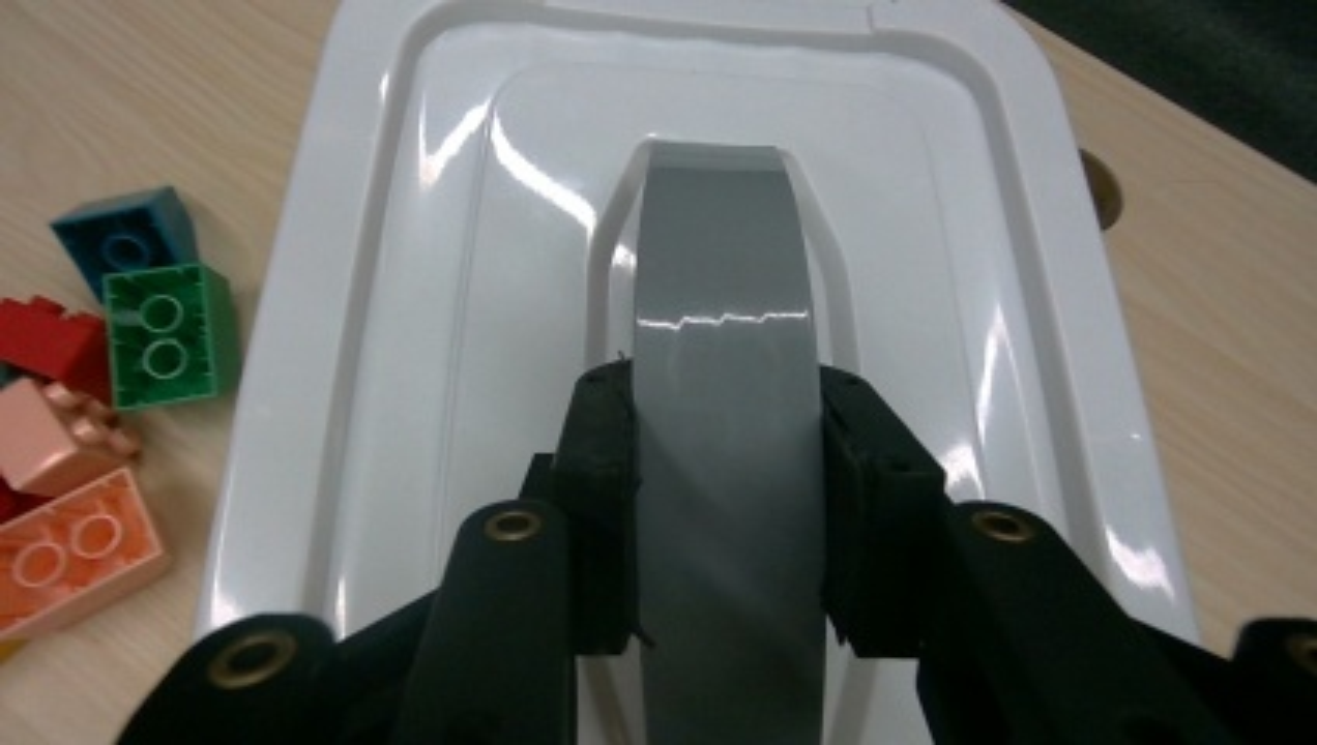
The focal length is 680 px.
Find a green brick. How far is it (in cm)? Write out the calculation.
Pixel: (175, 364)
Endpoints: (162, 267), (180, 402)
Size in pixels = √((180 - 162)² + (402 - 267)²) = 136 px
Real size ≈ 4.8 cm
Distance from the camera = focal length × real size / size in pixels = 680 × 4.8 / 136 = 24.0 cm
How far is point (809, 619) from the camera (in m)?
0.089
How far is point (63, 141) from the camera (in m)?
0.274
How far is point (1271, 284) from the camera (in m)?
0.315
